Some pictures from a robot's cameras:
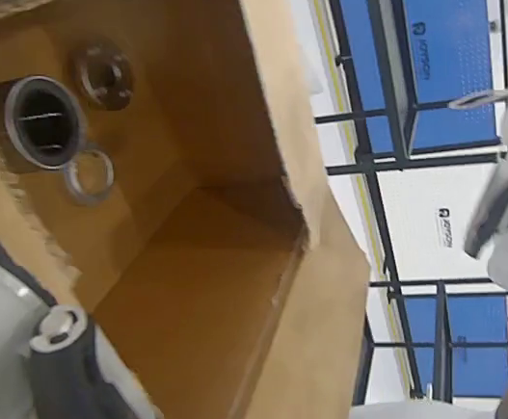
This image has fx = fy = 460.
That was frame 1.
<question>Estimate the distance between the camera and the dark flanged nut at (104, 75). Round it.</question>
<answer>15 inches from the camera.</answer>
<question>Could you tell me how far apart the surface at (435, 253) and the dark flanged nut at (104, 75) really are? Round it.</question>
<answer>148 inches or so.</answer>
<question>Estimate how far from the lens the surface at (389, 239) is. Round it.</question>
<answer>Roughly 149 inches from the viewpoint.</answer>
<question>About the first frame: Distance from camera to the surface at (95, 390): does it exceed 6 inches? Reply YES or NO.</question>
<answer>NO</answer>
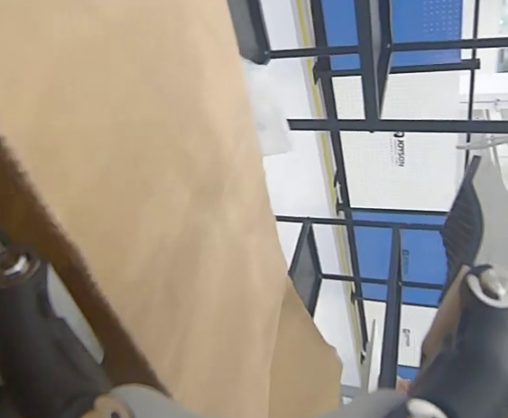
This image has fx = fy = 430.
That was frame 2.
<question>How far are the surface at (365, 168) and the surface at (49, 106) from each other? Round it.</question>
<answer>150 inches or so.</answer>
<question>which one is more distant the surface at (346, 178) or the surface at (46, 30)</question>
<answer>My answer is the surface at (346, 178).</answer>
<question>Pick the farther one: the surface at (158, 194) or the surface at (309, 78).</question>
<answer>The surface at (309, 78) is farther.</answer>
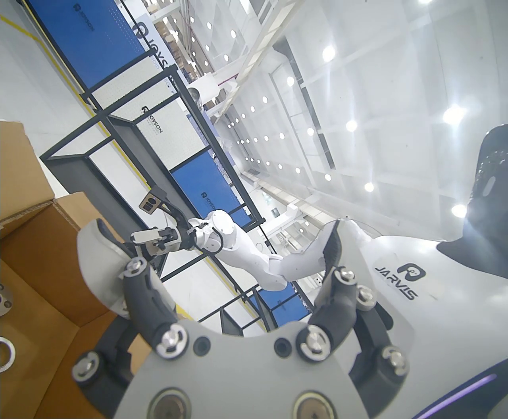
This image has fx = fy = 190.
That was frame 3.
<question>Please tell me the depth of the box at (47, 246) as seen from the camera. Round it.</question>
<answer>Roughly 12 inches from the viewpoint.</answer>
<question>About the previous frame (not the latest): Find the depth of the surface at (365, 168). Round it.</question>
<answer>Maybe 147 inches.</answer>
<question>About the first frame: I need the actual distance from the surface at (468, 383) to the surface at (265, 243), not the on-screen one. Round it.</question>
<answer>Close to 175 inches.</answer>
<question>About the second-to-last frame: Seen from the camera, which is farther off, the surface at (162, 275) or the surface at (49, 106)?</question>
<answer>The surface at (162, 275) is farther.</answer>
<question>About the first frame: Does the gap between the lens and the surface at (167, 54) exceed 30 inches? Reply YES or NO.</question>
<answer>NO</answer>
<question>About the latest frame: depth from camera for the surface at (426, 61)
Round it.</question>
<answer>Estimated at 107 inches.</answer>
